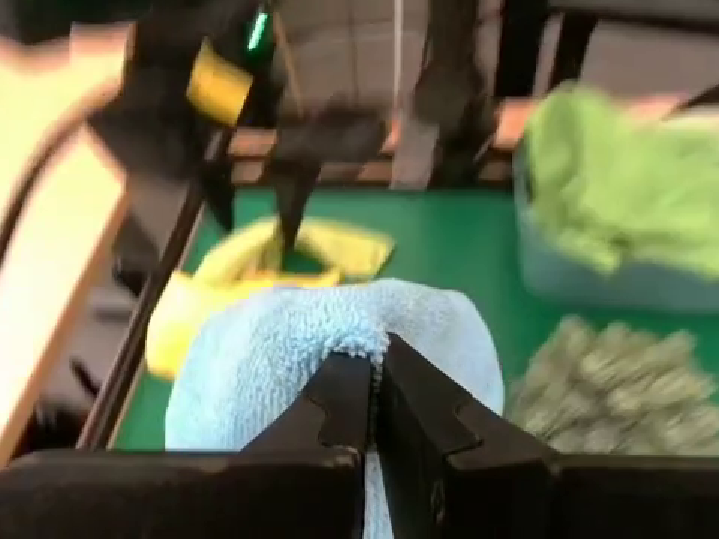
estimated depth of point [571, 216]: 18.2 inches
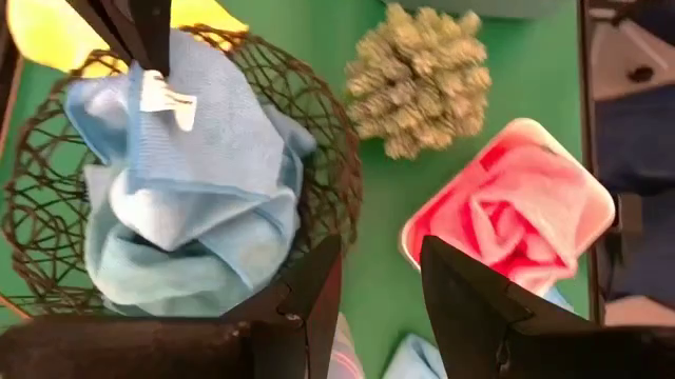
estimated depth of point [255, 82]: 14.9 inches
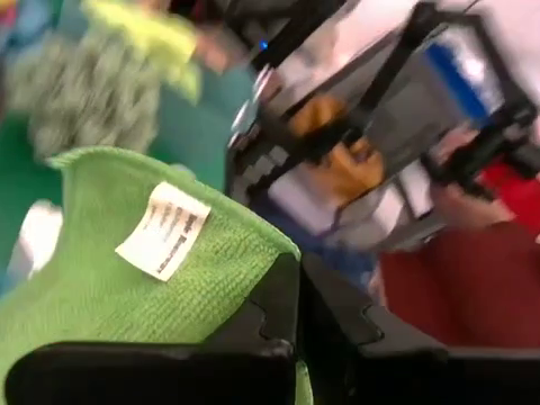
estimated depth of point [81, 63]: 13.0 inches
